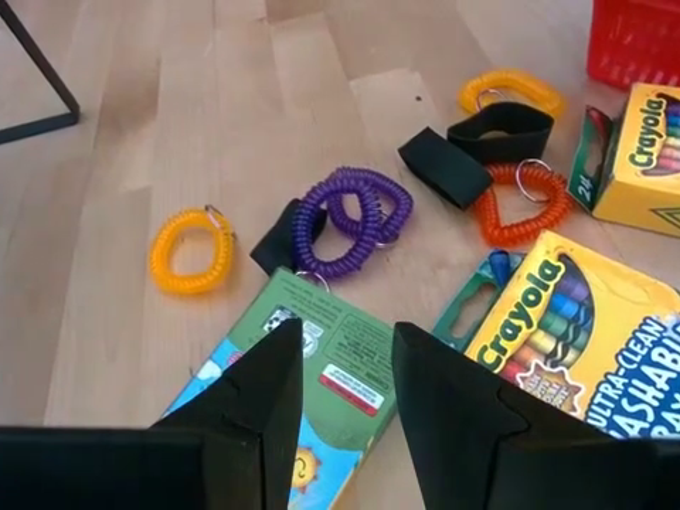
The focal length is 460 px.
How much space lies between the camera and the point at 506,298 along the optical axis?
18.5cm

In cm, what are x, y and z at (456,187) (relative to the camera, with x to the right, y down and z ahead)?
(5.8, -3.3, 23.5)

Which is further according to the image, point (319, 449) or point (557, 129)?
point (557, 129)

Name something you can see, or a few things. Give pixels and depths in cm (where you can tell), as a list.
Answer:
- yellow coil ring (191, 254)
- Crayola washable crayon box (611, 353): 17.1 cm
- purple coil ring (349, 220)
- green-backed crayon box (319, 376): 17.7 cm
- orange coil ring (522, 199)

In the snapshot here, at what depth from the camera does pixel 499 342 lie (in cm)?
17.9

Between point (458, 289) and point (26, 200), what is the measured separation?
0.289 metres

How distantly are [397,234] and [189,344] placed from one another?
119 mm

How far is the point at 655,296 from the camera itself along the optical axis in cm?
17.5

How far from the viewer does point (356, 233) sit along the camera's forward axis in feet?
0.791

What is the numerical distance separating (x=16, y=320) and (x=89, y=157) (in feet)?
0.430

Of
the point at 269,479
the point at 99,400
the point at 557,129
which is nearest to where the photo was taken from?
the point at 269,479

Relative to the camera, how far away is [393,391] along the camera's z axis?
17.4cm

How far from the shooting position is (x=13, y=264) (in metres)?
0.266

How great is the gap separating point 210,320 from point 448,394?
0.175 metres

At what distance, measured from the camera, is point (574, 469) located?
0.155 ft

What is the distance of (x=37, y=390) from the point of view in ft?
0.705

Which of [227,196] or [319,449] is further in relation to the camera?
[227,196]

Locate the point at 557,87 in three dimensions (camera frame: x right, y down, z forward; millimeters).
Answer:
(136, -105, 300)
